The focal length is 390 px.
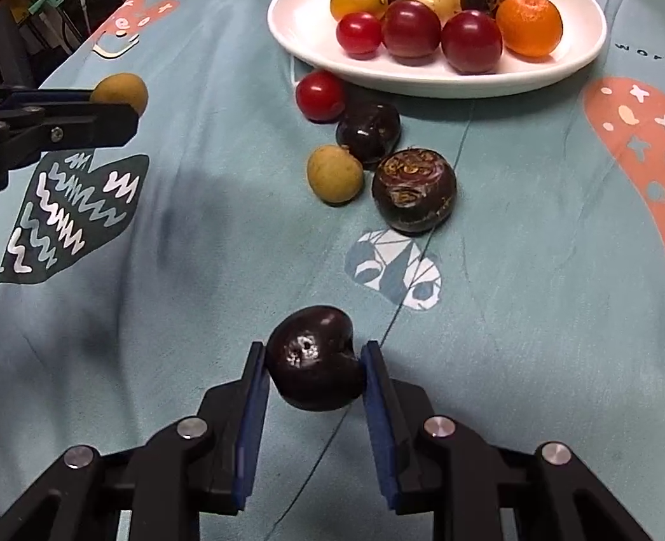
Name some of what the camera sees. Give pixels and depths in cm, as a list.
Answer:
- dark glossy plum-like fruit (315, 366): 10.6 cm

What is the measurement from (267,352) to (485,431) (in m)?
0.092

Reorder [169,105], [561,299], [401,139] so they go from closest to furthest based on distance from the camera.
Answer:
[561,299] → [401,139] → [169,105]

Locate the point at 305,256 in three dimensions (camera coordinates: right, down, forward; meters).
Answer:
(-0.013, -0.007, 0.187)

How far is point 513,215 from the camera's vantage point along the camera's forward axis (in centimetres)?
17.4

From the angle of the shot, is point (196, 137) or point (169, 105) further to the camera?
point (169, 105)

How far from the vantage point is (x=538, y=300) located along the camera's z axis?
15.5cm

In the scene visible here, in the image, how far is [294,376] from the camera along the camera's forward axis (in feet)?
0.349

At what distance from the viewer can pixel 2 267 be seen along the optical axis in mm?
207

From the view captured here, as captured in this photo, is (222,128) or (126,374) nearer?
(126,374)

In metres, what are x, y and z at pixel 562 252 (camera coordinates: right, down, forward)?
(0.108, -0.008, 0.161)

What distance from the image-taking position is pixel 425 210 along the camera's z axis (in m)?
0.165

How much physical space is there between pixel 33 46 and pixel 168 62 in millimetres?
3085

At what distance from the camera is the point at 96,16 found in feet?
3.894

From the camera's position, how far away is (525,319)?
15.3 cm

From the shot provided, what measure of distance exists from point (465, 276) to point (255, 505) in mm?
133

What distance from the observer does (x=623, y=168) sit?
168 mm

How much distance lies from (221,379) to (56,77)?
0.459 meters
